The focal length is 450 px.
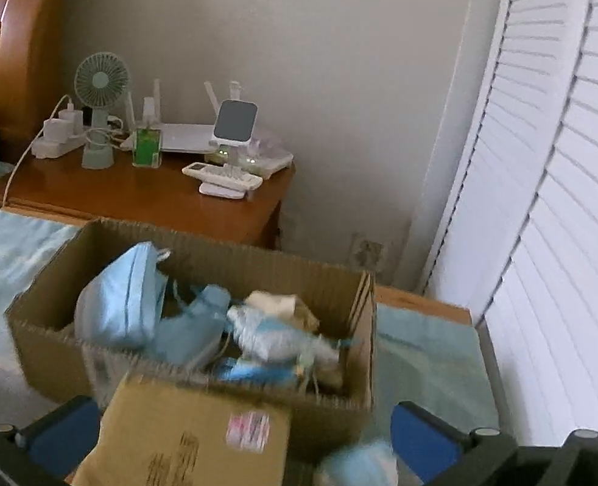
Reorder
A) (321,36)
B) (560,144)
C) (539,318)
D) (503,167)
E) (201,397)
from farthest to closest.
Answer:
(321,36), (503,167), (560,144), (539,318), (201,397)

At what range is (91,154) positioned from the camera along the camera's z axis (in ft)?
2.477

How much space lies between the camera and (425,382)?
0.343 meters

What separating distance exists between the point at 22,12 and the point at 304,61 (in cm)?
58.0

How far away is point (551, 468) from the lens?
7.0 cm

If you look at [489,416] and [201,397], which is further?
[489,416]

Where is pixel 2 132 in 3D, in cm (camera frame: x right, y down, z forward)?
(-60.0, -25.0, 77.7)

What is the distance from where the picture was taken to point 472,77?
809mm

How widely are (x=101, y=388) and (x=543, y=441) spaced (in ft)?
1.009

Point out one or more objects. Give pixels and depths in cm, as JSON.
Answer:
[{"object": "gold pack", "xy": [190, 465], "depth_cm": 18.3}]

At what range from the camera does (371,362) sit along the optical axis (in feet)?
0.857

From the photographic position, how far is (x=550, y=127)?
38.8 cm

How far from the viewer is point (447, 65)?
82.7 cm

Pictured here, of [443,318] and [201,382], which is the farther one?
[443,318]

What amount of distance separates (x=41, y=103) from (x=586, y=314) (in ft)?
3.163

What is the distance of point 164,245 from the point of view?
348 millimetres

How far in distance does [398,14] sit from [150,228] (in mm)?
711

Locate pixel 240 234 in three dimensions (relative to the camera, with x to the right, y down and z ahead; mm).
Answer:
(-82, -13, 641)
